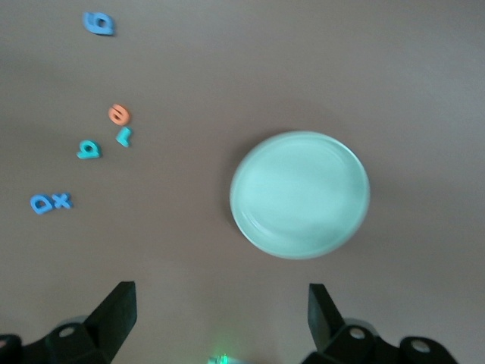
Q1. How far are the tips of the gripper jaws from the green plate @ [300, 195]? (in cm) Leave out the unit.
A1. 29.9

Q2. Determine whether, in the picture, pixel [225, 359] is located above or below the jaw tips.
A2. below

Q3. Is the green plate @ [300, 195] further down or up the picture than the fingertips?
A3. up

